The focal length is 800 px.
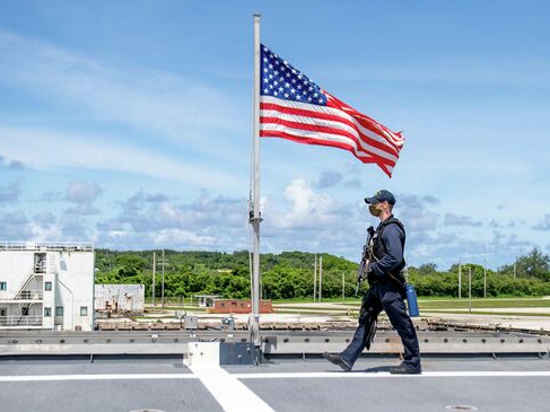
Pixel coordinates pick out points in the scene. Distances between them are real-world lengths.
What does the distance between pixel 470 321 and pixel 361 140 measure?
6625 cm

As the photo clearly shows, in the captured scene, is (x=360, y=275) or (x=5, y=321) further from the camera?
(x=5, y=321)

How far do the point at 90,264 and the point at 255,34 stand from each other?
53.6m

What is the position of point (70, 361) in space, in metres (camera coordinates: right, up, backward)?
(-2.86, -2.18, -11.11)

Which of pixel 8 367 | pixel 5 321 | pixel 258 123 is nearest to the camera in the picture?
pixel 8 367

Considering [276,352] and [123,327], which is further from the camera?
[123,327]

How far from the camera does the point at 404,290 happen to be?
419 inches

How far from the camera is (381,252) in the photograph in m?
10.5

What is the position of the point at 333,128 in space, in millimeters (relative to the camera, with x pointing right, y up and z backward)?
(966, 1284, -13235)

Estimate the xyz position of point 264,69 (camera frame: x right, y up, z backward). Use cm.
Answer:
(-16, 217, -1270)

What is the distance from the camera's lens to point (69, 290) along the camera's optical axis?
62.6m

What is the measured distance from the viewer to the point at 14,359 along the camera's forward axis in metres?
11.1

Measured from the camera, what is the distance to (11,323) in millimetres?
61163

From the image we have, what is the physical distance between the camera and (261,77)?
1268 centimetres

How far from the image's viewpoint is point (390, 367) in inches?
440

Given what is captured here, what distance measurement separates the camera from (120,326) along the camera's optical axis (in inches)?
2542

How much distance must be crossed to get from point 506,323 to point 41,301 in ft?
139

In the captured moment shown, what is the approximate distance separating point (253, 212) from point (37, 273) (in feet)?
175

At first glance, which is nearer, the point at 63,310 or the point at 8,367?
the point at 8,367

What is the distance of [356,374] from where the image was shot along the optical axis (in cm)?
1056

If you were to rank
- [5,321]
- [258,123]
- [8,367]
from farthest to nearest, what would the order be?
[5,321]
[258,123]
[8,367]

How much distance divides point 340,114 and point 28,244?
178ft

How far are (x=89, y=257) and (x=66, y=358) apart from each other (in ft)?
177
